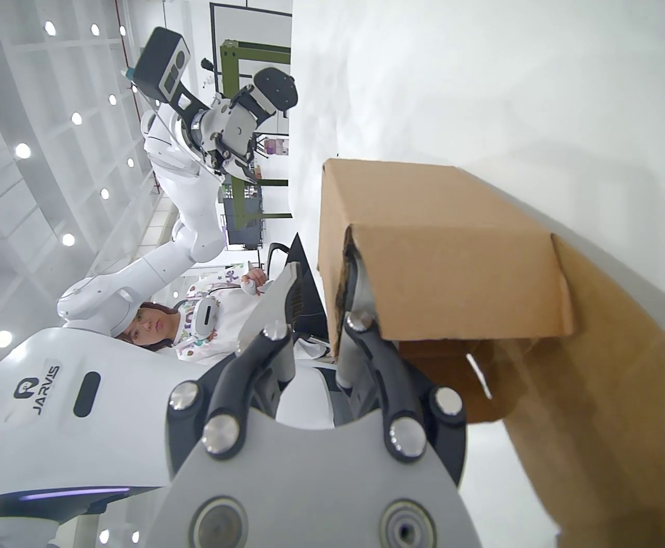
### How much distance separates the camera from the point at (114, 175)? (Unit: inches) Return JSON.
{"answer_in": 189.9}

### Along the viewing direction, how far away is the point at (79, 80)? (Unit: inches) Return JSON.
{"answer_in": 149.7}

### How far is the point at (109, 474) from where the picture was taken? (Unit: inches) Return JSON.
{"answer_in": 12.4}

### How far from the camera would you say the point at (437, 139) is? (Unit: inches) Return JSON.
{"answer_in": 6.5}

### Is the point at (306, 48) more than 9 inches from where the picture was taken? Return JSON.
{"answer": true}

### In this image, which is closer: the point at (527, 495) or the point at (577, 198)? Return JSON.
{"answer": "point at (577, 198)"}

